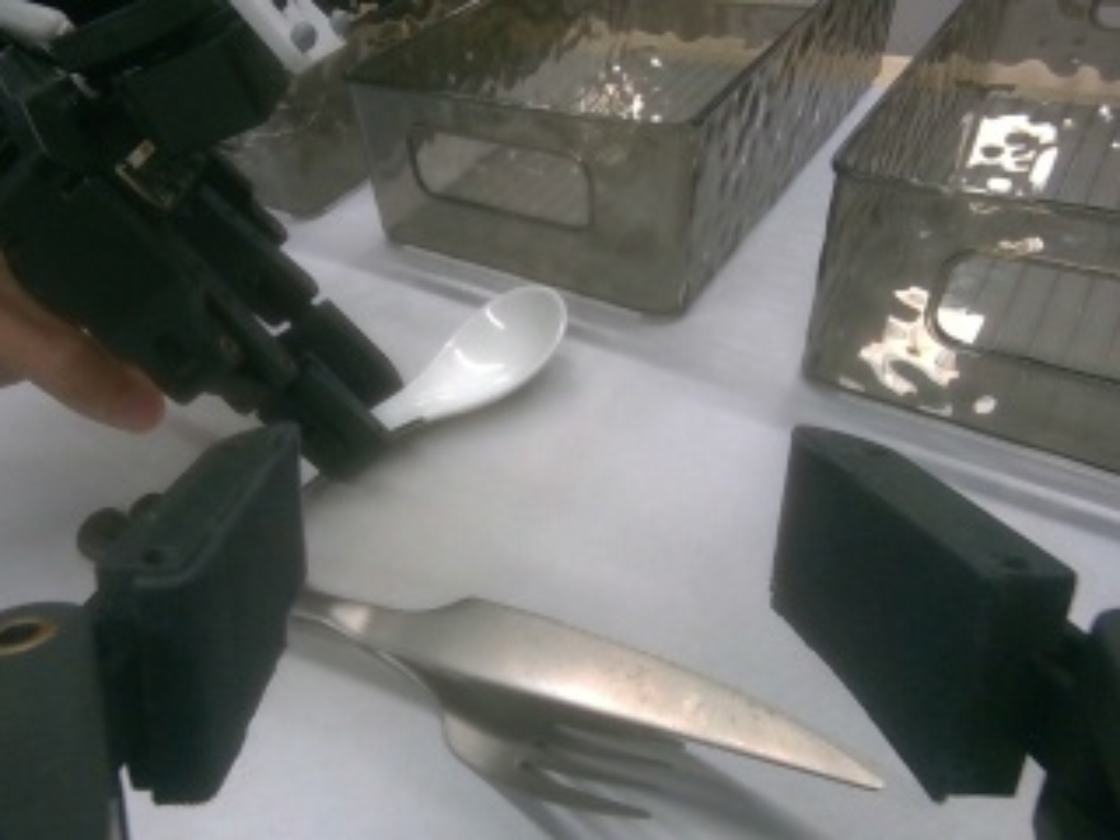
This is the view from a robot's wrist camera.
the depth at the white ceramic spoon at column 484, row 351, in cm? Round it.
28 centimeters.

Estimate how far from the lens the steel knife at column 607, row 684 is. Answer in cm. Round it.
19 centimeters.

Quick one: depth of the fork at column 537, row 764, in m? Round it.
0.18 meters.

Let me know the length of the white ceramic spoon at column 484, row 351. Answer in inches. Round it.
3 inches.

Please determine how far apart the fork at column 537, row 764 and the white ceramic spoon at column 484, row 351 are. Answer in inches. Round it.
6 inches.

